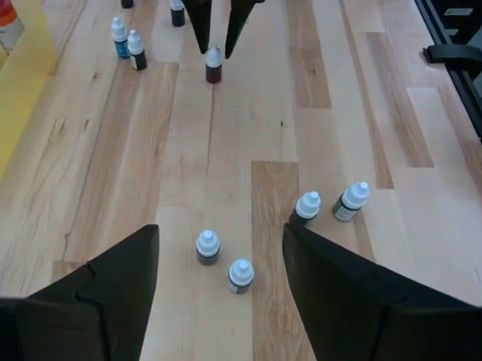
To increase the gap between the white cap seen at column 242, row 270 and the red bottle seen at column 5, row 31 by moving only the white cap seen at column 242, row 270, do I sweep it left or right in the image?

right

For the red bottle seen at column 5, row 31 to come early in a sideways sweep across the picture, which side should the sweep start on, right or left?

left

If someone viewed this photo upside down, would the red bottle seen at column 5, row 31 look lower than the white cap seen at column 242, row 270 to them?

yes

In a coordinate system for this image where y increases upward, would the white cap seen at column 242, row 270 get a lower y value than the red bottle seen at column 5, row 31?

yes

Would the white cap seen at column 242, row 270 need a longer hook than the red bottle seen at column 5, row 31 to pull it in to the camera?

no

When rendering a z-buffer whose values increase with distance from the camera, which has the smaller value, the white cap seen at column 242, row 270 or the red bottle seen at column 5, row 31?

the white cap

